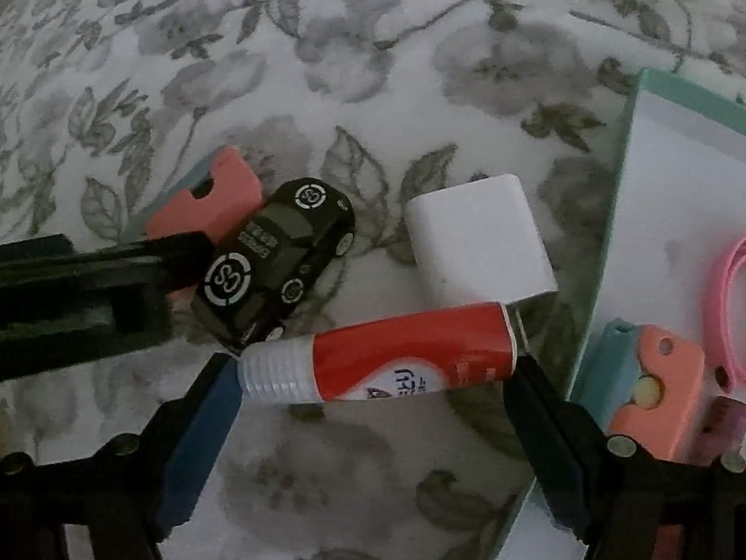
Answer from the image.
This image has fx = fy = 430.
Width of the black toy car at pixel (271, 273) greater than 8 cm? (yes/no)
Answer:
No.
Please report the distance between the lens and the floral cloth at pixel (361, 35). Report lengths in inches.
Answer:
7.9 in.
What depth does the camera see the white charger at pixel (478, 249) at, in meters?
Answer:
0.127 m.
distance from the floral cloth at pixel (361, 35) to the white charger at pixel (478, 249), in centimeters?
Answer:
13.7 cm.
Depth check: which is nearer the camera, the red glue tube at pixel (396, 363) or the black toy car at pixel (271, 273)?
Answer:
The red glue tube.
